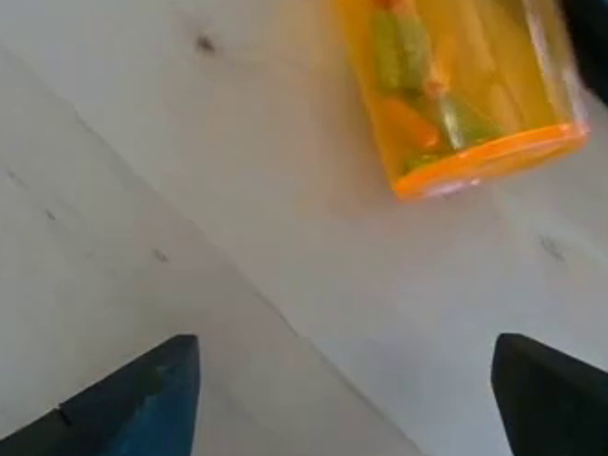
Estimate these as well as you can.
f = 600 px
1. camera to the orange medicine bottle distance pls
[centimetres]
Estimated at 11.9 centimetres.
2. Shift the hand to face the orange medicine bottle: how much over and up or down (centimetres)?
Move 1.6 centimetres right and 5.4 centimetres up to align with the orange medicine bottle.
